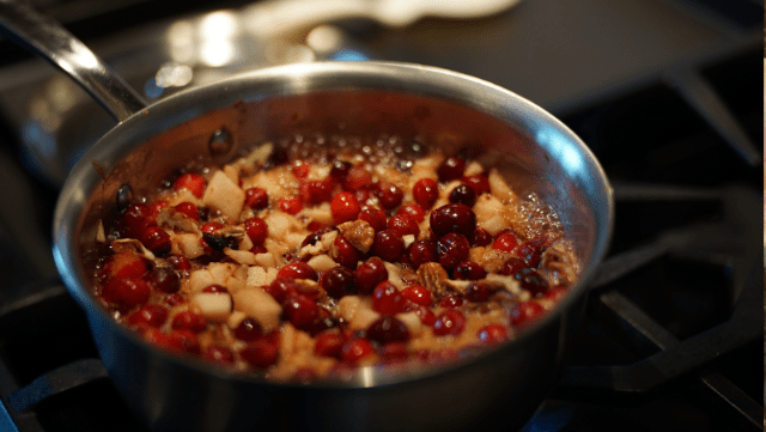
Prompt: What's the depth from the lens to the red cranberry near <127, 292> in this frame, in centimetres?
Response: roughly 28.8 centimetres

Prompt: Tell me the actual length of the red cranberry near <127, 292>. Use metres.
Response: roughly 0.016 metres

